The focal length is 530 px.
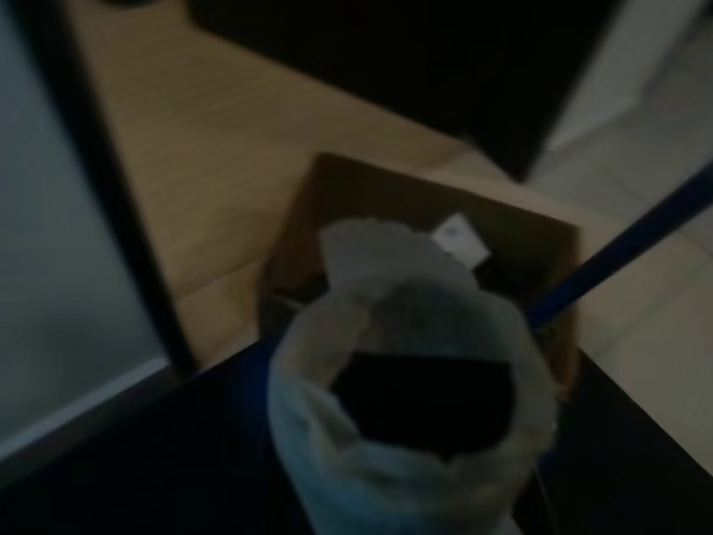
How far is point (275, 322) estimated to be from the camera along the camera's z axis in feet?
2.469

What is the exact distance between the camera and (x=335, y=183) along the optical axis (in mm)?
867

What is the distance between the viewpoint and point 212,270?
0.885 meters

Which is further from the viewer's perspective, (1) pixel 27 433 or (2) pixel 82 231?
(1) pixel 27 433

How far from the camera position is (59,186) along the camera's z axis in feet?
1.358

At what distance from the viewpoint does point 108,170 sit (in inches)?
16.78

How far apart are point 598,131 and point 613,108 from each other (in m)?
0.052

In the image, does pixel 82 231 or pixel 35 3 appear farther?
pixel 82 231

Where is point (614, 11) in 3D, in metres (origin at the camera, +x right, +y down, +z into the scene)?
(0.384, -0.382, 0.784)

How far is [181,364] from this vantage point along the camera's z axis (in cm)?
73.1

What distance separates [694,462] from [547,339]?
27.2 cm

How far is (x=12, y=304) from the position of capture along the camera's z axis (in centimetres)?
47.5

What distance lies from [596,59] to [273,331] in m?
0.676

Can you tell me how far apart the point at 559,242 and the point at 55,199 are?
68.1 centimetres

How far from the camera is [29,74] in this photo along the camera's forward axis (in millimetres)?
336

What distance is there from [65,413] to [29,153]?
1.306 feet

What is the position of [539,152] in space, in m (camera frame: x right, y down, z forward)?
(0.337, -0.212, 0.979)

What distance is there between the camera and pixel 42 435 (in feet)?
2.097

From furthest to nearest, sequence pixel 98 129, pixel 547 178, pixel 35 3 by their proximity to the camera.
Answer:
pixel 547 178, pixel 98 129, pixel 35 3

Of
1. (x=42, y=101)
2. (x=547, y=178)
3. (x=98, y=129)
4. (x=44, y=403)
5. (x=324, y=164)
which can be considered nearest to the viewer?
(x=42, y=101)

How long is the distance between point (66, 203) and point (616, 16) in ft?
2.608

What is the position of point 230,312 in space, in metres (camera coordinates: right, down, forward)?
(-0.201, 0.071, 0.849)
